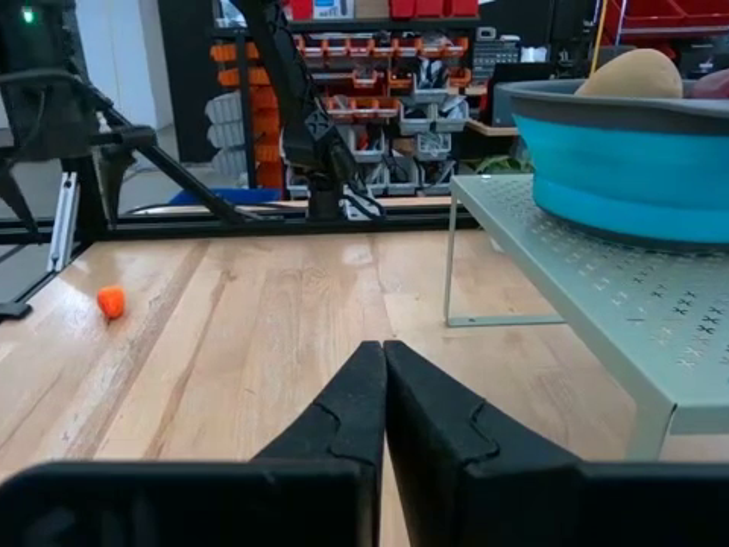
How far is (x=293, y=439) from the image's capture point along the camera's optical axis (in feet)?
0.20

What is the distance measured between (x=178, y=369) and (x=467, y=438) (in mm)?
415

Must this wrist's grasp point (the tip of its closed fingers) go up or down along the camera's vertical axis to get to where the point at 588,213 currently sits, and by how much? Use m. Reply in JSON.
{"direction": "up", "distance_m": 0.053}

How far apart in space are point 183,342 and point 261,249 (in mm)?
249

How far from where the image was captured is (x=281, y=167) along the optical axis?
274.0cm

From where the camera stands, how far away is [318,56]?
2215mm

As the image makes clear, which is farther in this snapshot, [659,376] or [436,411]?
[659,376]

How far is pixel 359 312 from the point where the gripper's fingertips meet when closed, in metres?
0.42

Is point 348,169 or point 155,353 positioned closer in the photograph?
point 155,353

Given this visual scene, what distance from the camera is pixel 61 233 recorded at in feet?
2.12

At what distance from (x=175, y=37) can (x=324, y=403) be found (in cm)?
470.1

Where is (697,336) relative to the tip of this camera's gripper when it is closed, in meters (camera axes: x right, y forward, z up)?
(0.123, 0.084, -0.005)

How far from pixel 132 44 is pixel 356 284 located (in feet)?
16.27

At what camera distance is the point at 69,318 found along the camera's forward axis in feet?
1.68

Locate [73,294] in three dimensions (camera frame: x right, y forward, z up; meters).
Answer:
(-0.351, 0.565, -0.025)

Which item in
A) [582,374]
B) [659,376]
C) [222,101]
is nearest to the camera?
[659,376]

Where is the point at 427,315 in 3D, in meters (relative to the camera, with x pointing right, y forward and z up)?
(0.065, 0.527, -0.044)

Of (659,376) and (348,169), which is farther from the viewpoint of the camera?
(348,169)

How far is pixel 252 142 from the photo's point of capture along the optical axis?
2.71 m

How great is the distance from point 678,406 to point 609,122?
140 millimetres

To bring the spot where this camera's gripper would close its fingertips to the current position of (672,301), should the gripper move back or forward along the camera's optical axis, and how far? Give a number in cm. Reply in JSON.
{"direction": "forward", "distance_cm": 11.1}

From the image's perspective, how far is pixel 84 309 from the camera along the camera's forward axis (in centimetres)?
52.9

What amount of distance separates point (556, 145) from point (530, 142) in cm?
2.5

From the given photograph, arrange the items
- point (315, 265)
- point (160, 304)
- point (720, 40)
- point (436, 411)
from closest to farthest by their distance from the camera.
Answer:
1. point (436, 411)
2. point (160, 304)
3. point (315, 265)
4. point (720, 40)

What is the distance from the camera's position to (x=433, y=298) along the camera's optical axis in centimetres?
56.4

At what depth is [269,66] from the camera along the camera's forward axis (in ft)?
2.03

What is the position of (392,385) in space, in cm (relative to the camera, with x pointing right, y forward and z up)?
(0.5, 8.6, -2.0)
